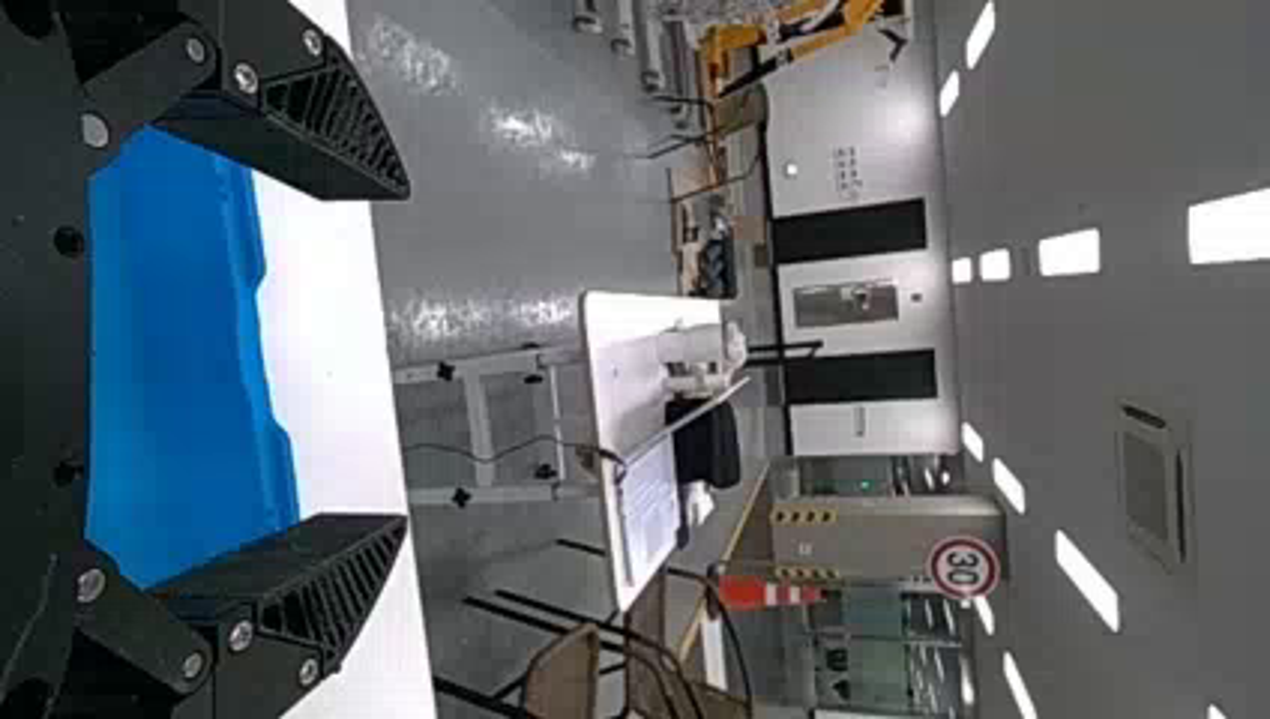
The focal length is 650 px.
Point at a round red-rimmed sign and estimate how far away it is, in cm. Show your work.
Location: (962, 564)
Edge pixels: (930, 567), (998, 567)
Apparent span = 998 - 930 = 68 px
Real span: about 46.6 cm
Distance = focal length * real span / apparent span = 650 * 46.6 / 68 = 445.4 cm
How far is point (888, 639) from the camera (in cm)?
910.8
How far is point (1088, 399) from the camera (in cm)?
444.1
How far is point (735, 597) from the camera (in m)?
4.759
